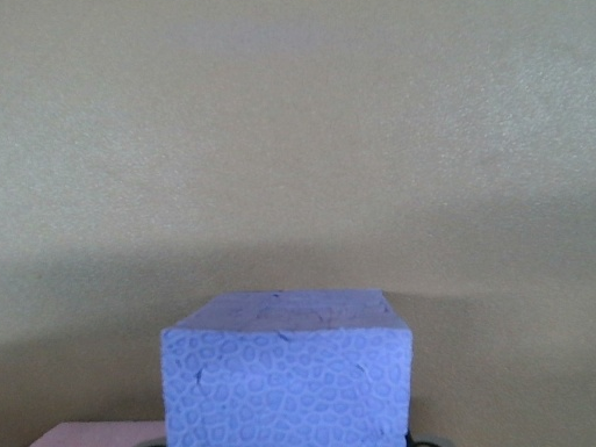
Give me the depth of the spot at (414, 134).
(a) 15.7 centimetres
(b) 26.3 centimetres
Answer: a
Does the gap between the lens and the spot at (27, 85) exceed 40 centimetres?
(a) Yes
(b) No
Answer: b
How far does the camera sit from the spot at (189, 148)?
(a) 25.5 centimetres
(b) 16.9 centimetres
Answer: b
